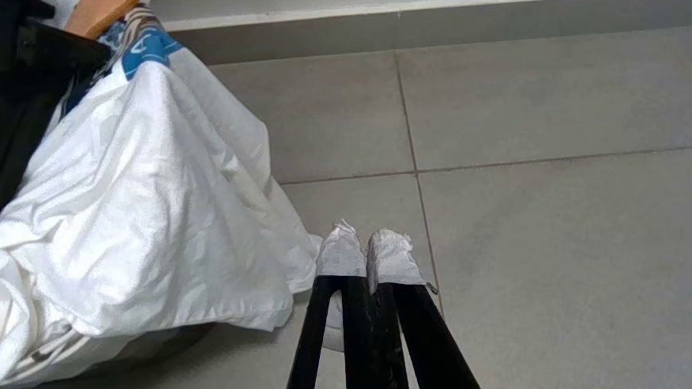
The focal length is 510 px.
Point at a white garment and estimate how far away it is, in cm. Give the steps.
Position in the image: (148, 239)
Endpoints: (85, 95), (129, 334)
Apparent span = sqrt((129 - 85)**2 + (334 - 95)**2) = 243 px
Actual span ~ 17.7 cm
Distance from the camera = focal length * actual span / apparent span = 510 * 17.7 / 243 = 37.1 cm
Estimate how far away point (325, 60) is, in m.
0.868
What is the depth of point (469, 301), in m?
0.719
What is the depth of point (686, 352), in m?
0.688
